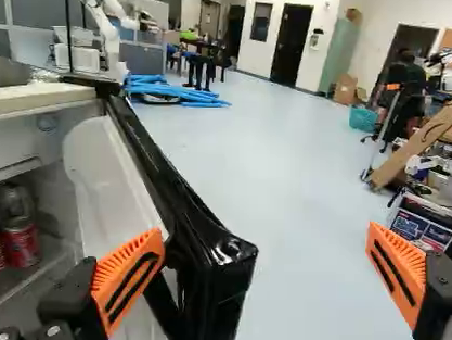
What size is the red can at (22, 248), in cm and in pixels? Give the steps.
Physical span ≈ 10.6 cm
Endpoints: (17, 218), (25, 266)
Span in pixels = √((25 - 17)² + (266 - 218)²) = 49 px
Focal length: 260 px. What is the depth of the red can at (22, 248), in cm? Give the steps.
Distance from the camera = focal length · physical span / span in pixels = 260 · 10.6 / 49 = 56.2 cm
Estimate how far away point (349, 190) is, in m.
2.20
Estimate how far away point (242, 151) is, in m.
2.51
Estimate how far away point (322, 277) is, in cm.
126.0
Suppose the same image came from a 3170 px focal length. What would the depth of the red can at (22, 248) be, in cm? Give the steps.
Distance from the camera = focal length · physical span / span in pixels = 3170 · 10.6 / 49 = 685.8 cm
